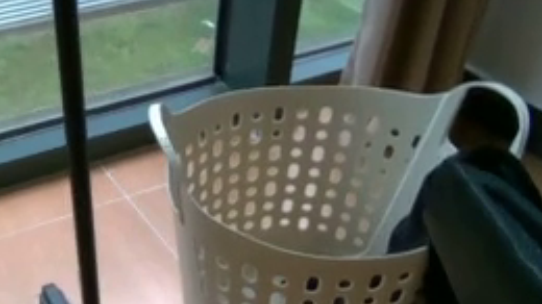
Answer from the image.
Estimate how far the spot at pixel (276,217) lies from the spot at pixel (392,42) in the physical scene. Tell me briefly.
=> roughly 17.0 inches
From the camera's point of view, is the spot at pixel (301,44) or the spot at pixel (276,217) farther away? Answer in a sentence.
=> The farther one is the spot at pixel (301,44).
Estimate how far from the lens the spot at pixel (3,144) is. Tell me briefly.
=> Estimated at 45.2 inches.
